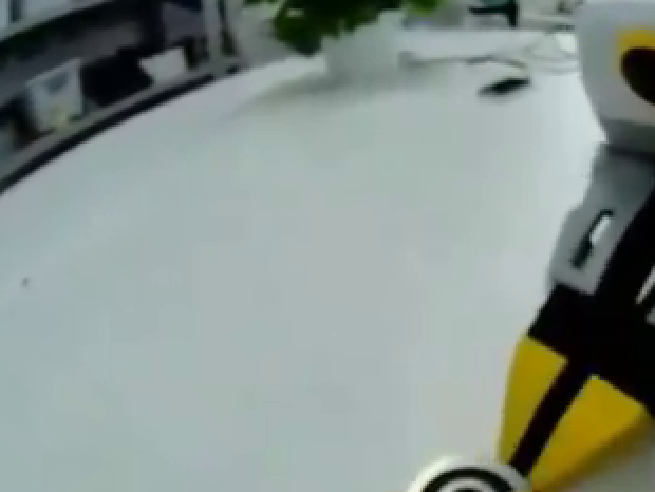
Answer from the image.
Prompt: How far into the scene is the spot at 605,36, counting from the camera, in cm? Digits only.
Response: 10

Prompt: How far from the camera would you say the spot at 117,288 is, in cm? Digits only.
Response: 30

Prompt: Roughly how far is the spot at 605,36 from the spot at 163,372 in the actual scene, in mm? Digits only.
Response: 236

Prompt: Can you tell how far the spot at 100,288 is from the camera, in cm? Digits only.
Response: 31

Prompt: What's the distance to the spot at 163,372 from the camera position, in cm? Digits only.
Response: 22

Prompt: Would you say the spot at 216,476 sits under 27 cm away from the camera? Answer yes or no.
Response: Yes.

